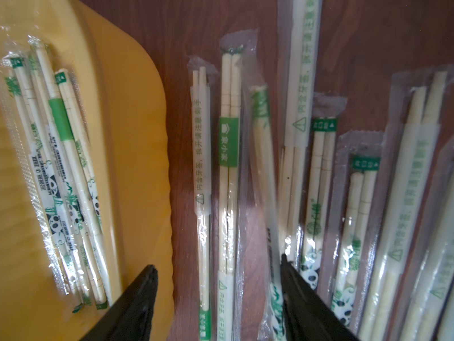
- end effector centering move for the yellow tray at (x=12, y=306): left 17 centimetres, then down 7 centimetres
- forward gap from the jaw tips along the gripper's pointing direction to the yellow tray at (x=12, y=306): 3 centimetres
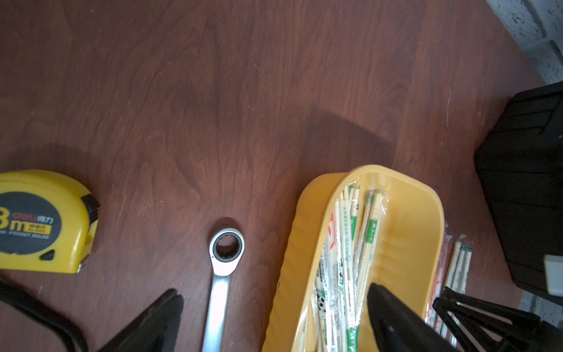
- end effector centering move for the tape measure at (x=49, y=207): left 13 centimetres, then up 2 centimetres
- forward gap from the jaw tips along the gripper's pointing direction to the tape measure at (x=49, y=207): 3 centimetres
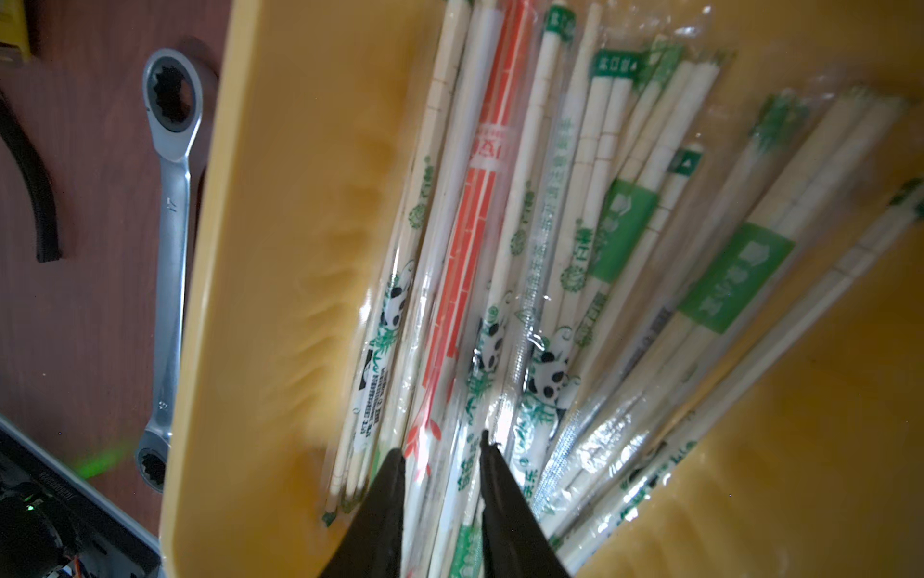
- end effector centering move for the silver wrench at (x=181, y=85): left 11 centimetres, then up 10 centimetres
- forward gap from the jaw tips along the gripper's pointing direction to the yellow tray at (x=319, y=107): 3 centimetres
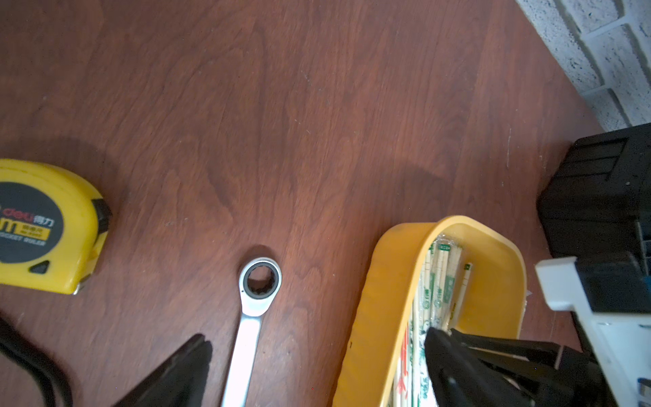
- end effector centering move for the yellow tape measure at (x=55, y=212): left 13 centimetres, then up 4 centimetres
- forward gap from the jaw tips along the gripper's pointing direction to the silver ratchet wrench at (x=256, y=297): 6 centimetres
